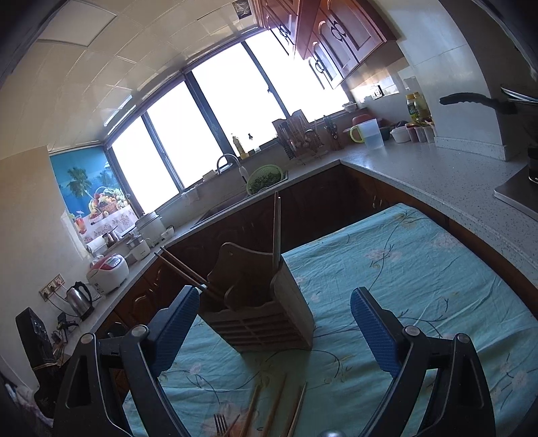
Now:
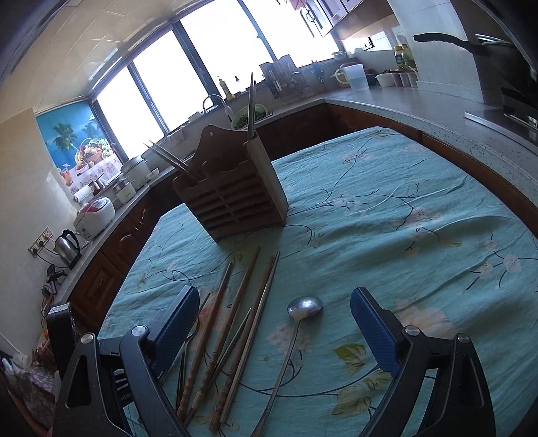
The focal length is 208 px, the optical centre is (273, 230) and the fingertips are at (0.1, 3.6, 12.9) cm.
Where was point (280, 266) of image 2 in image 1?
[307, 397]
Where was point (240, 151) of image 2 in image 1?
[267, 288]
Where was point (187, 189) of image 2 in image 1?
[209, 313]
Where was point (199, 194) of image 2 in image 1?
[222, 320]
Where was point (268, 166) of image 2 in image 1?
[295, 295]
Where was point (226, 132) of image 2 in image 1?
[247, 254]
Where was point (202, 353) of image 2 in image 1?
out of view
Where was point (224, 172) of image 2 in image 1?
[249, 308]
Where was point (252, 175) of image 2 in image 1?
[279, 314]
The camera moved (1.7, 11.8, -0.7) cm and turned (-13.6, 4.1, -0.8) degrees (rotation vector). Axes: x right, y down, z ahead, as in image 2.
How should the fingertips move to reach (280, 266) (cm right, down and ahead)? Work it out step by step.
Match in image 1: (307, 397)
Lens distortion: too large to triangulate
Depth by eye ≈ 25.5 cm
Right of the camera = (x - centre x) · depth / focal length = (280 - 273) · 25.5 / 208 = 0.9 cm
Down from the camera = (y - centre y) · depth / focal length = (266 - 230) · 25.5 / 208 = 4.4 cm
From the fingertips = (right, down, depth) - fingertips = (0.9, 4.4, 25.5) - (0.1, 3.6, 12.9) = (0.8, 0.8, 12.6) cm
Between the fingers? no
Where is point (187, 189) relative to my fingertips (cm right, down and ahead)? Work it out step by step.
Match in image 1: (209, 313)
Lens distortion: too large to triangulate
Depth by eye ≈ 30.1 cm
Right of the camera ≈ -13.4 cm
Down from the camera ≈ -6.5 cm
From the fingertips = (right, down, depth) - fingertips = (-13.4, -6.5, 30.1) - (0.1, 3.6, 12.9) = (-13.5, -10.1, 17.2) cm
Between the fingers? no
